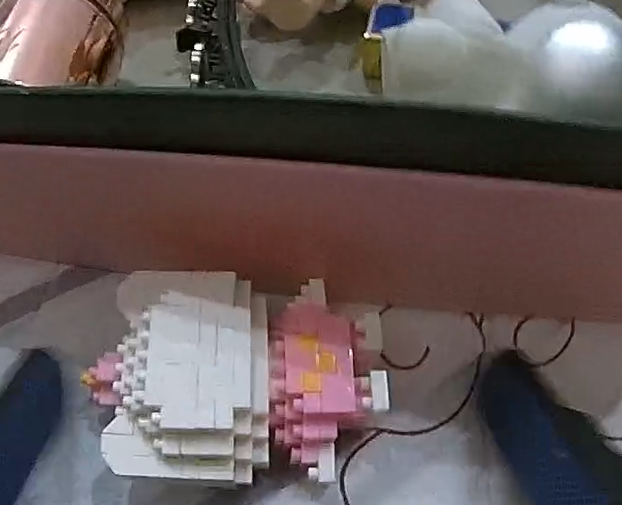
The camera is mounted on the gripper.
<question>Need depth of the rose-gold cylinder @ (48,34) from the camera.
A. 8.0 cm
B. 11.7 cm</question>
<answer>B</answer>
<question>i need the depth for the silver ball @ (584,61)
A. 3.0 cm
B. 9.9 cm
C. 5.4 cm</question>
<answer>B</answer>
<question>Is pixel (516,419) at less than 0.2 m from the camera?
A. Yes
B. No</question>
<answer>A</answer>
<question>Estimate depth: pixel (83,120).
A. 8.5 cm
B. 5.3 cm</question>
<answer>A</answer>
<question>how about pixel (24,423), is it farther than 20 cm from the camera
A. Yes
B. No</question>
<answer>B</answer>
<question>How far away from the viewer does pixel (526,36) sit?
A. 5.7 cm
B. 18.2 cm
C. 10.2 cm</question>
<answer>C</answer>
